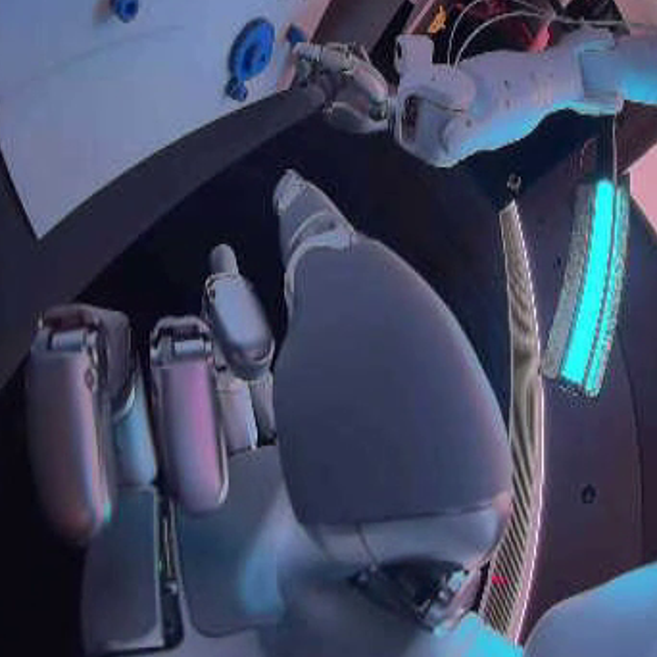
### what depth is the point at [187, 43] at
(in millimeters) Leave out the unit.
133

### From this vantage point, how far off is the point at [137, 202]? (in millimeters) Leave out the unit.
230

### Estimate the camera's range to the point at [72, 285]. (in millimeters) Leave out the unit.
194

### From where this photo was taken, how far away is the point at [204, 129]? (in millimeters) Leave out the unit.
253

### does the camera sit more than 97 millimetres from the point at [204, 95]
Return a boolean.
True

